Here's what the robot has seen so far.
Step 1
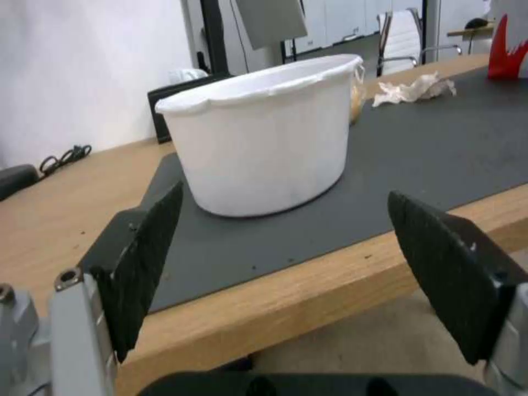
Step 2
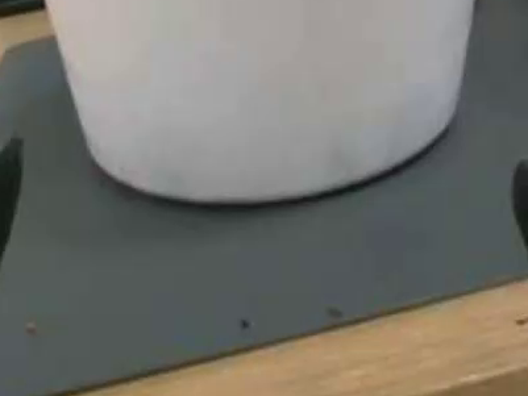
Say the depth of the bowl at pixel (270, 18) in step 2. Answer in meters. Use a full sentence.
The camera's distance to the bowl at pixel (270, 18) in step 2 comes out to 0.223 m.

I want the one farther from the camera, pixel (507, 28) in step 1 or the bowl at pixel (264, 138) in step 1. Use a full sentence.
Seen from the camera, of pixel (507, 28) in step 1 and the bowl at pixel (264, 138) in step 1 the further one is pixel (507, 28) in step 1.

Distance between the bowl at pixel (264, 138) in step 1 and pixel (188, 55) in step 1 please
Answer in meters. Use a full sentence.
distance from the bowl at pixel (264, 138) in step 1 to pixel (188, 55) in step 1 is roughly 0.608 m

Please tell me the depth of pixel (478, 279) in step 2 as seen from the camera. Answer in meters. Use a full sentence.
From the lens, pixel (478, 279) in step 2 is about 0.219 m away.

